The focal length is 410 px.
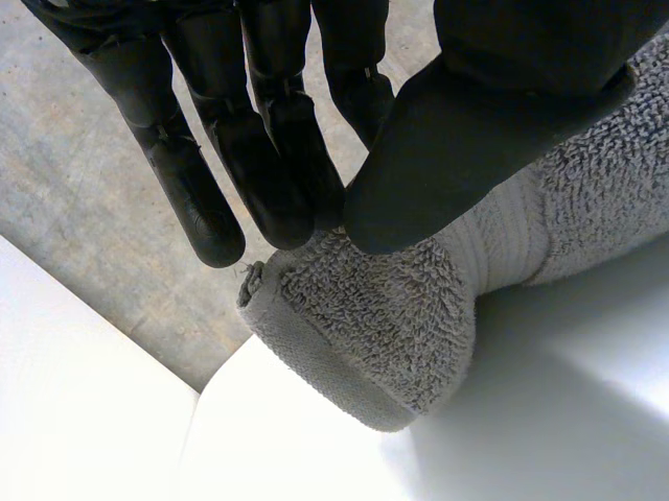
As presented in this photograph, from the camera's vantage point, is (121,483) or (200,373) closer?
(121,483)

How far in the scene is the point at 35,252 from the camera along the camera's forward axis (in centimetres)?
57.5

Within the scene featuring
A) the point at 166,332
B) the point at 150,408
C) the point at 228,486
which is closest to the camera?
the point at 228,486

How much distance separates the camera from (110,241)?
590mm

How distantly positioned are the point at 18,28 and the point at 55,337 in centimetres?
40.0

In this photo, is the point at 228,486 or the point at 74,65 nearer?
the point at 228,486

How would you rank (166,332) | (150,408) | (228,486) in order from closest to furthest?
(228,486) → (150,408) → (166,332)

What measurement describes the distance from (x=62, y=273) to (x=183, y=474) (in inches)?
13.51

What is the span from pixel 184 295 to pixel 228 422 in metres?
0.23

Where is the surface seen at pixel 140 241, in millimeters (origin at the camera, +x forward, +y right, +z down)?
(597, -284, -18)

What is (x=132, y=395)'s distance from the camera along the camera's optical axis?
1.676 ft

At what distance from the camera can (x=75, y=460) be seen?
384mm

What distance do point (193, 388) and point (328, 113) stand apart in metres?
0.47

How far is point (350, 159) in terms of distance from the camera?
0.63m

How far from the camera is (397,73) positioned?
618 mm

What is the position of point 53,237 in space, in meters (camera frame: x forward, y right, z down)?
(0.576, -0.399, -0.023)

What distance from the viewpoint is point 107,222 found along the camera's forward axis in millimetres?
584

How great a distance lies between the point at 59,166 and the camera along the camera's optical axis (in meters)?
0.56

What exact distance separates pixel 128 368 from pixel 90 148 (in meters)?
0.31

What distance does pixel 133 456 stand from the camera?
0.44 meters

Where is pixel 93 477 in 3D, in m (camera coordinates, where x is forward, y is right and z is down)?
(0.383, -0.228, 0.211)

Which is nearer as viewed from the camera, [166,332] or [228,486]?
[228,486]
